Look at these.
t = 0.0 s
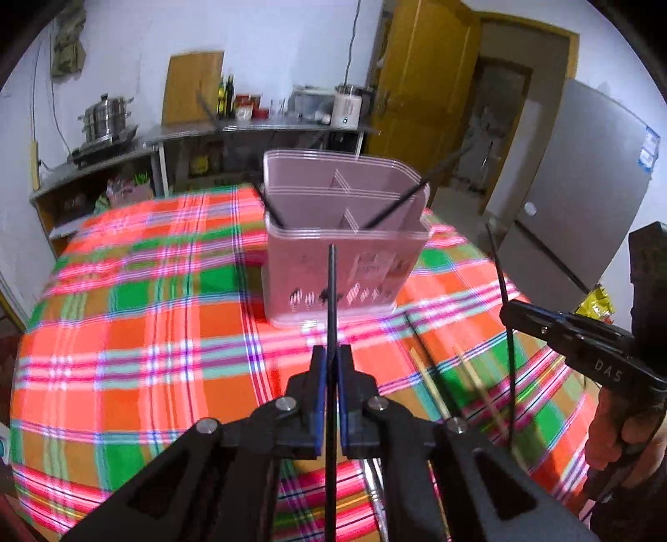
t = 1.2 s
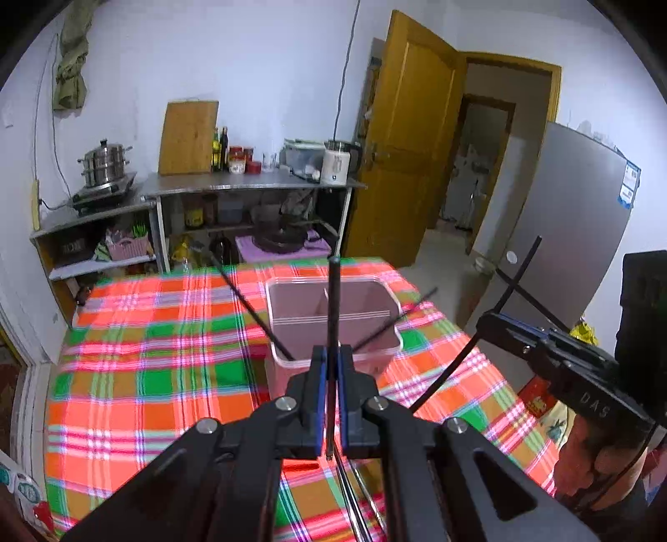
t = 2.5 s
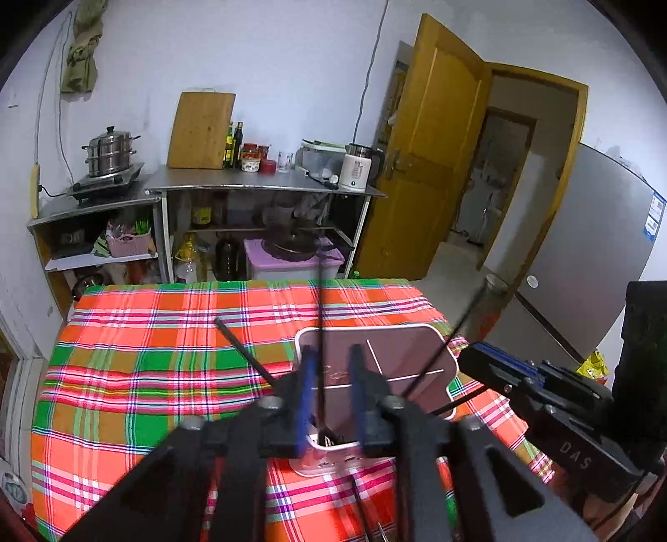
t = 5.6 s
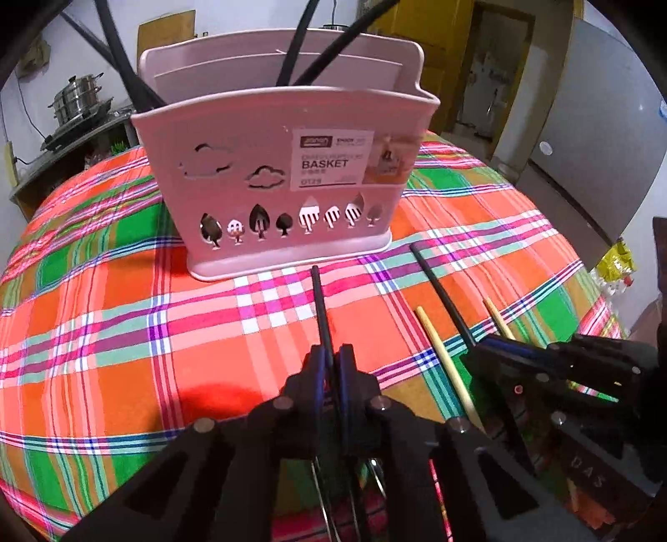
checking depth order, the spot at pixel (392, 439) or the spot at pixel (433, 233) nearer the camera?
The spot at pixel (392, 439)
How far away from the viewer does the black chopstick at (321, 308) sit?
Roughly 14.2 cm
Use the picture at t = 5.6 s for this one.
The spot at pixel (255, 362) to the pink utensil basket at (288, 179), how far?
Roughly 9.2 cm
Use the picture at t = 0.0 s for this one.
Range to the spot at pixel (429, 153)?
Roughly 158.8 cm
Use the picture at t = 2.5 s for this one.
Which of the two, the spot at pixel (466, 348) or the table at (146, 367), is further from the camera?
The table at (146, 367)
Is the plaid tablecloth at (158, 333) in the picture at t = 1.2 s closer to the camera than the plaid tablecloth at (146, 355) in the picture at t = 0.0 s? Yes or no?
No
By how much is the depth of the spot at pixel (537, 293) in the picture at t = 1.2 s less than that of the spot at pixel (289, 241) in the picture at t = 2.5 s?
51.6 cm
